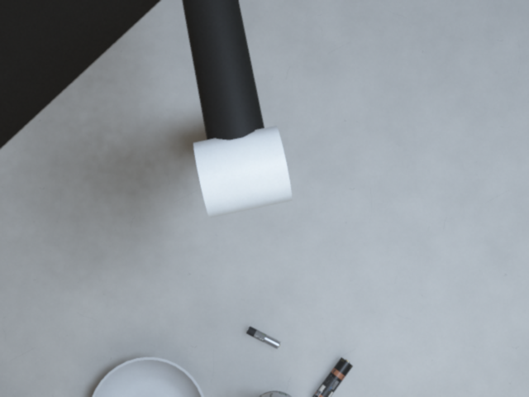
estimated depth of the battery at column 334, row 379 ... 924 millimetres
dist the battery at column 334, row 379 to the point at column 244, row 12 ... 499 millimetres
the point at column 173, row 391 distance from viewpoint ... 936 millimetres
the point at column 116, row 384 z distance from camera ... 922 millimetres
distance camera to the point at column 378, row 120 ... 994 millimetres
